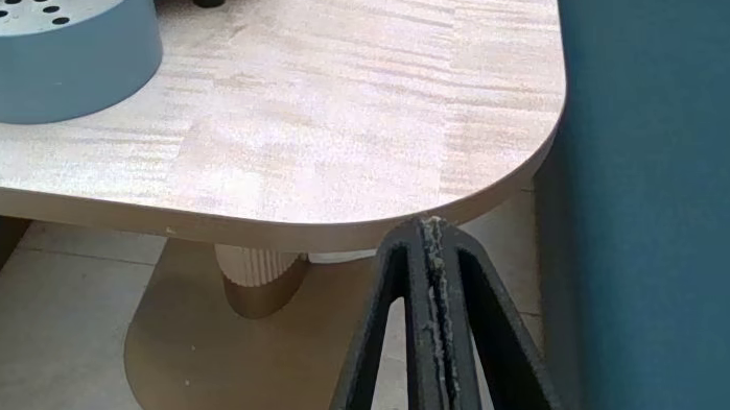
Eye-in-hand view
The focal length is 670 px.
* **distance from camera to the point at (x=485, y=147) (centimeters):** 33
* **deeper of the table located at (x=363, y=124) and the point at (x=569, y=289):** point at (x=569, y=289)
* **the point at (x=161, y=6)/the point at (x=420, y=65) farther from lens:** point at (x=161, y=6)
